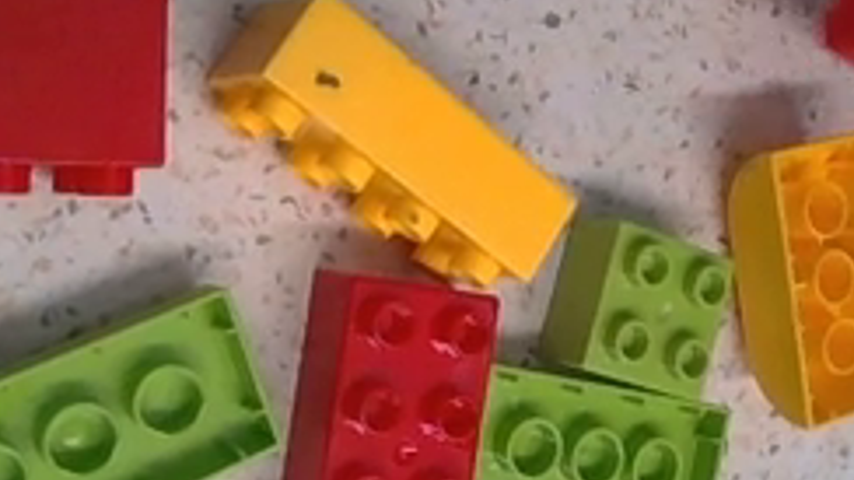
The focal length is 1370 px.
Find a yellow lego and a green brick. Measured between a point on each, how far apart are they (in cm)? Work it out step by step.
Yellow lego: at (365, 124), depth ~ 23.6 cm
Green brick: at (64, 446), depth ~ 23.3 cm
Gap across the image ~ 7.5 cm
Depth gap = 23.6 - 23.3 = 0.3 cm
Distance = sqrt(gap across the image**2 + depth gap**2) = sqrt(7.5**2 + 0.3**2) = 7.5 cm
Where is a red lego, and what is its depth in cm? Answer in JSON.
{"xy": [47, 8], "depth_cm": 20.6}
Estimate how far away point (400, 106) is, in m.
0.239
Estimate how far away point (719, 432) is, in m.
0.303
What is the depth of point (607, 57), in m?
0.300
